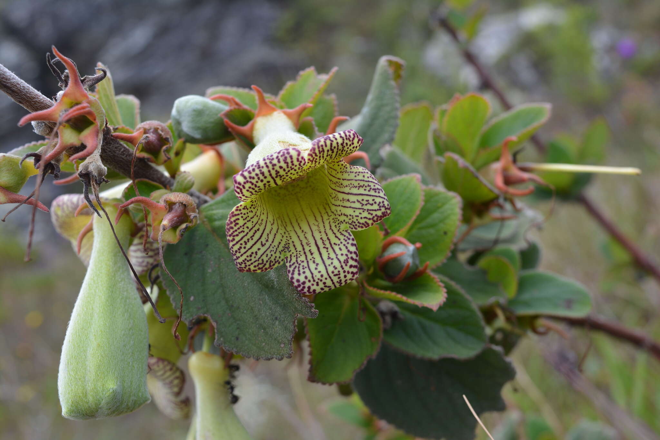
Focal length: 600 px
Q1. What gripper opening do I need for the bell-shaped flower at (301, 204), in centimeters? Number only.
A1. 3.5

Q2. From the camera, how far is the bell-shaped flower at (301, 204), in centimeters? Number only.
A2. 14.4

